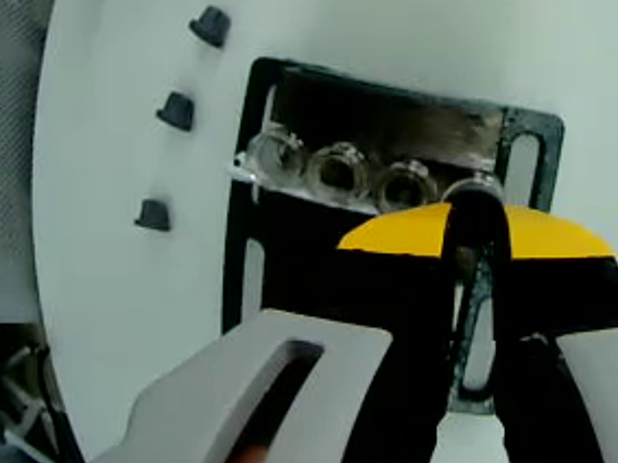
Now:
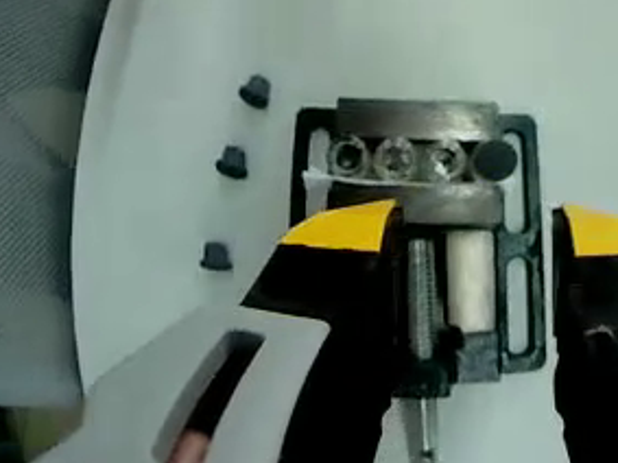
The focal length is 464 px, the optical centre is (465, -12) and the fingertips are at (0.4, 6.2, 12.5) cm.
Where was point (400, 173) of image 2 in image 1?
[340, 190]
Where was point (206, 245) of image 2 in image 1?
[143, 203]
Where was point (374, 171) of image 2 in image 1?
[306, 180]
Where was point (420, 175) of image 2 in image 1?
[370, 200]
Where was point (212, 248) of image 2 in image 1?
[149, 206]
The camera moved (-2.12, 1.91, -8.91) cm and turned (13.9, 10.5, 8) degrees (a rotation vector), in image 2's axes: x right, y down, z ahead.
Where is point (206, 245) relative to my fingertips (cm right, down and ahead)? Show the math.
Same point in image 1: (143, 203)
Lens distortion: too large to triangulate
Estimated depth ≈ 19.4 cm
Right of the camera ≈ -14.0 cm
Down from the camera ≈ 13.9 cm
From the fingertips = (right, down, depth) − fingertips = (-14.0, 13.9, 19.4) − (0.4, 6.2, 12.5) = (-14.4, 7.7, 6.9) cm
If I closed now, would that point be between the fingertips? no
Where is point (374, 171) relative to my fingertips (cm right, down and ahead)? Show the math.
Same point in image 1: (306, 180)
Lens distortion: large, but it has little effect on this depth
Without the rotation = (306, 180) rotated by (-13.9, -10.5, -8) degrees = (213, 390)
Shift in y = 390 − 171 = 219 px
Pixels from centre = 390 − (-12) = 402 px
Depth = (focal length × move down − pixels from centre × move ahead) ÷ shift = (464 × 1.91 − 402 × (-8.91)) ÷ 219 = (886.24 − (-3581.82)) ÷ 219 = 4468.06 ÷ 219 = 20.4 cm
Right of the camera ≈ -4.3 cm
Down from the camera ≈ 8.6 cm
From the fingertips = (right, down, depth) − fingertips = (-4.3, 8.6, 20.4) − (0.4, 6.2, 12.5) = (-4.7, 2.4, 7.9) cm
If I closed now, would that point be between the fingertips? no
